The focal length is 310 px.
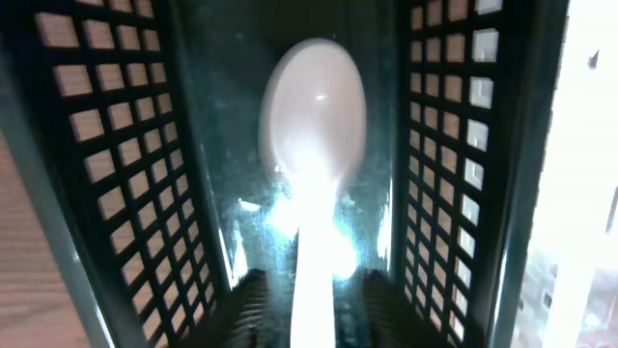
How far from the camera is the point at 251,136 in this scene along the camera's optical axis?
157mm

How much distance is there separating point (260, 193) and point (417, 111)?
0.289ft

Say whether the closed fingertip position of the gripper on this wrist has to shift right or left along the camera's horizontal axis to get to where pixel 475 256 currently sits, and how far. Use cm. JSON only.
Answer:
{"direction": "right", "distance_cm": 5.4}

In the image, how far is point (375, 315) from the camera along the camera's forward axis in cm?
7.8

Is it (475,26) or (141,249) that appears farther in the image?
(141,249)

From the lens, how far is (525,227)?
0.082 m

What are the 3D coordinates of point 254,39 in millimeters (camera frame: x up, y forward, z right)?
(61, 141, -26)

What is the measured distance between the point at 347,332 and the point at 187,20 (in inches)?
7.59

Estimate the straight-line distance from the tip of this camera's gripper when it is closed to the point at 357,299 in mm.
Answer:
109

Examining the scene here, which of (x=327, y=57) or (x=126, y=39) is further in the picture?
(x=327, y=57)

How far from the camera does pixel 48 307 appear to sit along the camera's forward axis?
0.195 m

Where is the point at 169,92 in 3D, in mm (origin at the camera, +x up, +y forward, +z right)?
(35, 133, -60)

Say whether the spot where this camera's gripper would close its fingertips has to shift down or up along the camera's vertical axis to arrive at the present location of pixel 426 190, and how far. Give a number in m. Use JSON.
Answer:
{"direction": "up", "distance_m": 0.027}

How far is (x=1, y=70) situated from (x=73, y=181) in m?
0.029

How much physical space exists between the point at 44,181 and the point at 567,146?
21.4 centimetres

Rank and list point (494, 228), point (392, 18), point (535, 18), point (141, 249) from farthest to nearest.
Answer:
point (392, 18) → point (141, 249) → point (494, 228) → point (535, 18)

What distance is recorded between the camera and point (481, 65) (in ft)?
0.286

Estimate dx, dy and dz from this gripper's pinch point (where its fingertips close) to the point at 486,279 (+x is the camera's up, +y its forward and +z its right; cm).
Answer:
(0.1, 0.0, 5.5)

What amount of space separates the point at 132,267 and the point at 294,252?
0.090 meters

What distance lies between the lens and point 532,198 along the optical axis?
8.0cm

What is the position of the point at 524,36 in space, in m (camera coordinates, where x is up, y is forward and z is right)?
(0.032, 0.071, 0.049)

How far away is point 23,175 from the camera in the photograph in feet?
0.248

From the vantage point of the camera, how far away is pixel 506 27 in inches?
2.99

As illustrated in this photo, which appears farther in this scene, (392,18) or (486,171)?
(392,18)

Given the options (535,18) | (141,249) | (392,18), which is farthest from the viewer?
(392,18)

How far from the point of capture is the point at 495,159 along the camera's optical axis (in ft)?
0.280

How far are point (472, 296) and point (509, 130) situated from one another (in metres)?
0.057
